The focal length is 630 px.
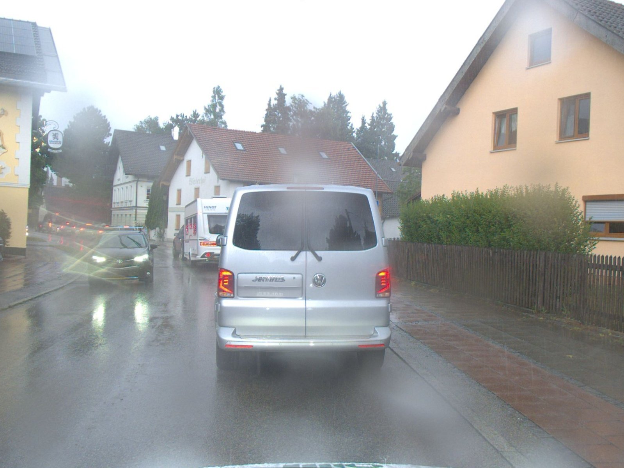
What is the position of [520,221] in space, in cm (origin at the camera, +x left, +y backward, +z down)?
(-395, -1202, -23)

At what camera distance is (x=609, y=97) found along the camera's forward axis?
1652cm

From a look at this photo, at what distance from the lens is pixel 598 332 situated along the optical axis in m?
9.06

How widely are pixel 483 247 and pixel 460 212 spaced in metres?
1.59

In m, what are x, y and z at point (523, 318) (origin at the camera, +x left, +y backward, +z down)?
(-3.51, -10.55, 1.34)

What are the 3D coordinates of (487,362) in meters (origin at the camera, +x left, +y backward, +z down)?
(-2.02, -7.30, 1.40)

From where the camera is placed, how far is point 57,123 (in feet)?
87.3

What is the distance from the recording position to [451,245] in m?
14.9

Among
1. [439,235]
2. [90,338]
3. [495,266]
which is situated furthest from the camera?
[439,235]

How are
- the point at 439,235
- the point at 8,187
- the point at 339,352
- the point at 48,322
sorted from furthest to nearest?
the point at 8,187 → the point at 439,235 → the point at 48,322 → the point at 339,352

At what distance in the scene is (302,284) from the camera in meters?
6.23

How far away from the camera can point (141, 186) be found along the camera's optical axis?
69.5 metres

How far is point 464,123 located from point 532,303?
11.2 meters

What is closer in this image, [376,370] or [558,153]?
[376,370]

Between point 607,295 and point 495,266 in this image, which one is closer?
point 607,295

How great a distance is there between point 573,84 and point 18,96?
69.0ft

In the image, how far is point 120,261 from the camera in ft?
57.7

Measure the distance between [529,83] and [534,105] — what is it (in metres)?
0.69

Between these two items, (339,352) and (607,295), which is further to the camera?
(607,295)

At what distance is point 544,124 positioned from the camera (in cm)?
1836

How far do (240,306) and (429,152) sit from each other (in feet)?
58.9

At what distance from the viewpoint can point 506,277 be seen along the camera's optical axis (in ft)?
40.3

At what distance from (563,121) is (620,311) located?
10398mm
